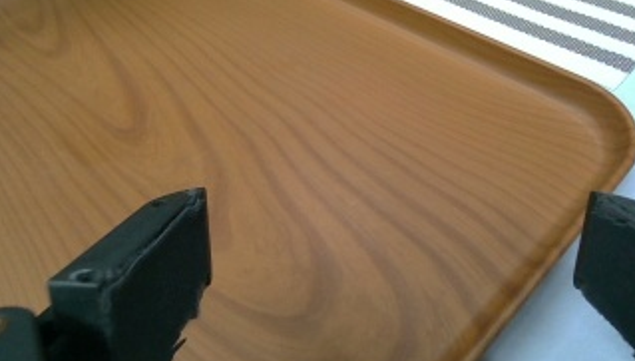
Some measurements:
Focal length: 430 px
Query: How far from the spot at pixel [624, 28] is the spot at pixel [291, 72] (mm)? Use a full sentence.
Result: The actual distance between the spot at pixel [291, 72] and the spot at pixel [624, 28] is close to 172 millimeters.
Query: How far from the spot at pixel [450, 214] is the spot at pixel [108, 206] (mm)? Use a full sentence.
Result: The actual distance between the spot at pixel [108, 206] and the spot at pixel [450, 214] is close to 134 millimeters.
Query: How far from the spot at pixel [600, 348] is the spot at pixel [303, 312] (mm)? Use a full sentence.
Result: The actual distance between the spot at pixel [303, 312] and the spot at pixel [600, 348] is close to 89 millimeters.
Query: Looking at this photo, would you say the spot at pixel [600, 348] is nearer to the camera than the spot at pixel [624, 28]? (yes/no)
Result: yes
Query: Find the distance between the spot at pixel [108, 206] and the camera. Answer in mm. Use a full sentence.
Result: In this image, the depth of the spot at pixel [108, 206] is roughly 180 millimeters.
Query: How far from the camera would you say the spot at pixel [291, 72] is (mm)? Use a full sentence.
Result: From the viewpoint of this photo, the spot at pixel [291, 72] is 216 millimeters away.
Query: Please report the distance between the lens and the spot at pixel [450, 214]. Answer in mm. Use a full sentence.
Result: From where the picture was taken, the spot at pixel [450, 214] is about 152 millimeters away.
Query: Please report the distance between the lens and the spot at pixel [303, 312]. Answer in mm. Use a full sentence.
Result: The spot at pixel [303, 312] has a depth from the camera of 139 millimeters.
